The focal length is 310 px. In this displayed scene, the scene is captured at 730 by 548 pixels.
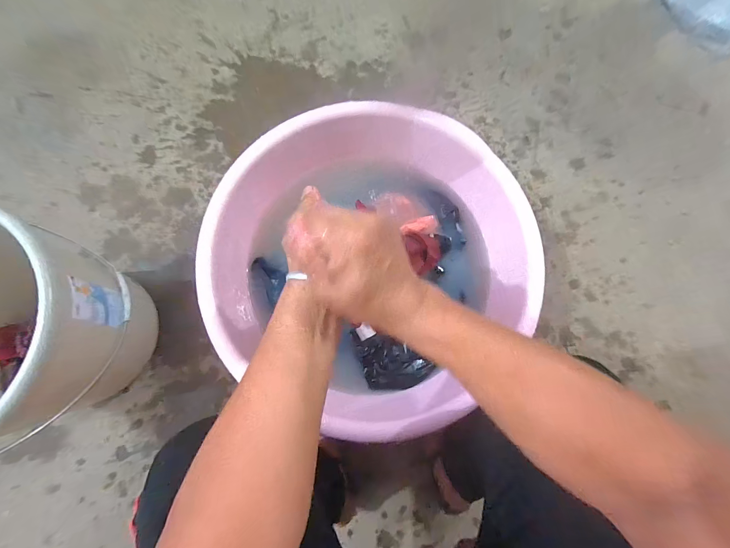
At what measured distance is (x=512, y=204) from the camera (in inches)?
21.65

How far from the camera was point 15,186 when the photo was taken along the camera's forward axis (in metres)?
0.731

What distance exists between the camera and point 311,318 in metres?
0.261

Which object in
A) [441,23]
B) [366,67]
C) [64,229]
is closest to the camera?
[64,229]

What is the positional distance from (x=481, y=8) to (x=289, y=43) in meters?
0.577

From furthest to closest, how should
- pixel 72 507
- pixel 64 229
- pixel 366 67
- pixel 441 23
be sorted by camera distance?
pixel 441 23, pixel 366 67, pixel 64 229, pixel 72 507

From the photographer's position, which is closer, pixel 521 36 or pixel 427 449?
pixel 427 449

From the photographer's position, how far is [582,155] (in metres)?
0.820

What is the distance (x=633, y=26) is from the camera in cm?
89.2

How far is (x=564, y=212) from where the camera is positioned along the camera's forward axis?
78.0 cm

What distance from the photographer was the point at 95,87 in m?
0.812

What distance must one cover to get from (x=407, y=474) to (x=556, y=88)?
1.053 meters

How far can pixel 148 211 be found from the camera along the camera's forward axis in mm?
747

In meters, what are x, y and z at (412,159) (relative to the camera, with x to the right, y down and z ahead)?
(0.100, -0.243, 0.664)

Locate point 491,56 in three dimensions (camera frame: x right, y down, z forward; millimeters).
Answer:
(360, -618, 890)

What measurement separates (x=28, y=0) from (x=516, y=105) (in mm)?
1399

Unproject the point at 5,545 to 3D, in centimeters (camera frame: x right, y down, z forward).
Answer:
(-65.7, 49.5, 57.2)

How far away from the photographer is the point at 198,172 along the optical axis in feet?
2.539

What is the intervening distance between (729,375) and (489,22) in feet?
3.698

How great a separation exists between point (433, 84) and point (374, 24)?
0.811 feet

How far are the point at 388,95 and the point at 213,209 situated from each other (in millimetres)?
614

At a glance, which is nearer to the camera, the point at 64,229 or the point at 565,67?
the point at 64,229

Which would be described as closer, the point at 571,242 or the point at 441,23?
the point at 571,242
